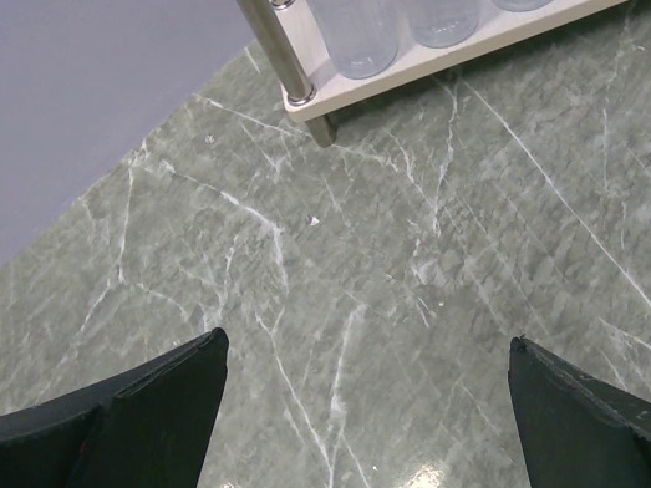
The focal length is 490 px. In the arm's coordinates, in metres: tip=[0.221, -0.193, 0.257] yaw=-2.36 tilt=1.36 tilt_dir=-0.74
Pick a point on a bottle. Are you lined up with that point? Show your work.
Bottle: at (356, 26)
Spot straight below the gripper: (458, 459)
Gap right in the picture ≈ -0.054 m
Gap up in the picture ≈ 0.341 m
Picture right, in the arm's axes = (cos(yaw), sin(yaw)) = (cos(-2.36), sin(-2.36)) = (-0.710, -0.704)
Picture up, in the arm's axes = (-sin(yaw), cos(yaw)) = (0.704, -0.710)
Move = gap right × picture right + gap up × picture up = -0.054 × (-0.710, -0.704) + 0.341 × (0.704, -0.710) = (0.278, -0.204) m
Target = tip + move = (0.221, -0.193) + (0.278, -0.204) = (0.499, -0.397) m
Distance to move = √(0.278² + (-0.204)²) = 0.345 m
Lined up (within 0.02 m)? 0.345 ≥ 0.02, so no
